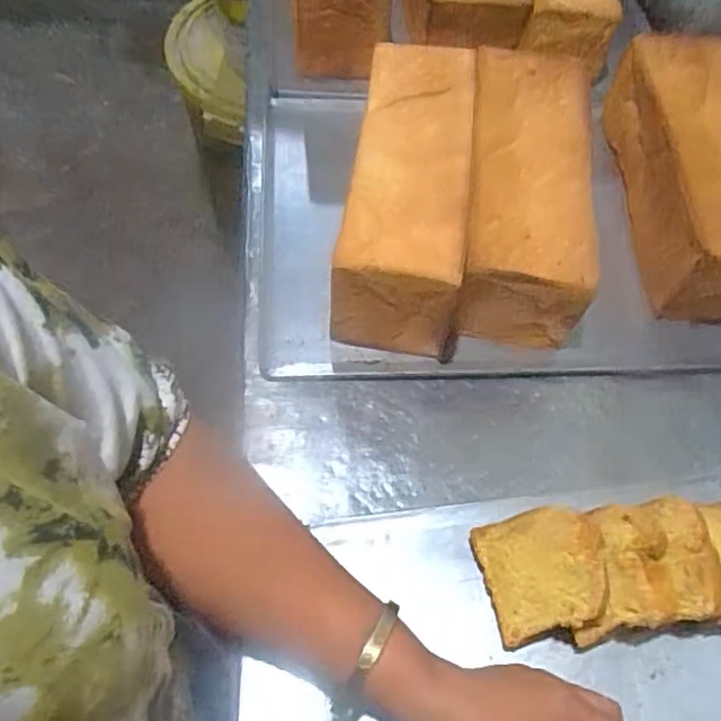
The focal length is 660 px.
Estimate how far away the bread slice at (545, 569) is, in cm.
41.9
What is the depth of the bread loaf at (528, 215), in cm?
58.4
